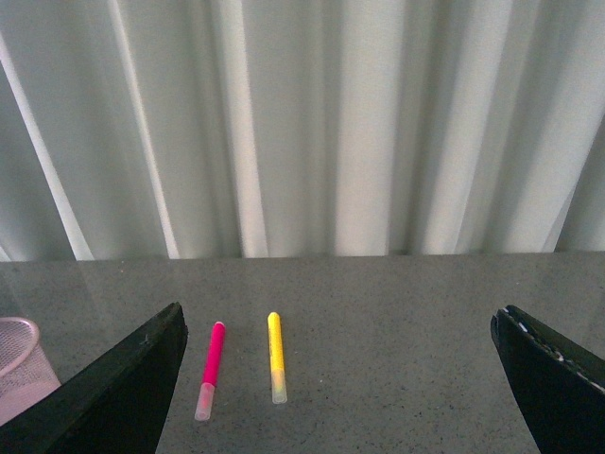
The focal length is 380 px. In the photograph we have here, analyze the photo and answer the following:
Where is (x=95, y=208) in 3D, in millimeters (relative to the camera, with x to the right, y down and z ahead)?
(-340, -38, 615)

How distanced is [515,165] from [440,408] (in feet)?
1.399

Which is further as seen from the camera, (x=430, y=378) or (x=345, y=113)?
(x=345, y=113)

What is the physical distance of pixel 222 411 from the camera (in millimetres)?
395

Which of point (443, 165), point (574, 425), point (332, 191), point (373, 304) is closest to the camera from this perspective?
point (574, 425)

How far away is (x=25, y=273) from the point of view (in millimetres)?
621

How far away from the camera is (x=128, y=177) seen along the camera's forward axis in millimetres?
631

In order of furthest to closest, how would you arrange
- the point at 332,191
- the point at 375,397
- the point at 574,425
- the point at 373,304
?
the point at 332,191 → the point at 373,304 → the point at 375,397 → the point at 574,425

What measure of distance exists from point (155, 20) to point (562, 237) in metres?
0.743

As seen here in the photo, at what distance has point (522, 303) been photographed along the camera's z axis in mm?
538

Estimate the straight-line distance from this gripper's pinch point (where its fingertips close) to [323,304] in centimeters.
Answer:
45.0

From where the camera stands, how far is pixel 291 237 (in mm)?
659

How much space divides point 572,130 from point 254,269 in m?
0.522

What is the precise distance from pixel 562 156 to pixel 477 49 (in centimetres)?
22.2

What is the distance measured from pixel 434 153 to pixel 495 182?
0.453 ft

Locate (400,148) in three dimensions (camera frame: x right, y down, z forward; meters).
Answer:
(0.151, -0.128, 0.583)

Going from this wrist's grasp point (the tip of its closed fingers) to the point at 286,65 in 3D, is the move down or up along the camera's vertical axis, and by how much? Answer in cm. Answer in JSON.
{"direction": "up", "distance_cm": 24.9}

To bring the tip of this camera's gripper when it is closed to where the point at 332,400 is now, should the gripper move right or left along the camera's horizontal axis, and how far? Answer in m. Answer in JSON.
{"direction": "right", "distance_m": 0.024}

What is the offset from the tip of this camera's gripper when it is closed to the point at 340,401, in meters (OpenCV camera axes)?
(0.033, 0.160, 0.303)

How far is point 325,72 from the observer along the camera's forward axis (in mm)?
539

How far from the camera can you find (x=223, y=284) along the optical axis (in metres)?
0.589

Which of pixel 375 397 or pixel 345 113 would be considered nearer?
pixel 375 397

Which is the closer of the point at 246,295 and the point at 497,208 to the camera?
the point at 246,295

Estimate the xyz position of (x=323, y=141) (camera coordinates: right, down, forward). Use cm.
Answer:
(3.3, -14.2, 59.5)

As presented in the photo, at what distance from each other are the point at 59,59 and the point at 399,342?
23.01 inches

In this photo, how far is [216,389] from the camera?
42.0cm

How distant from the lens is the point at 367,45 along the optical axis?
0.483 metres
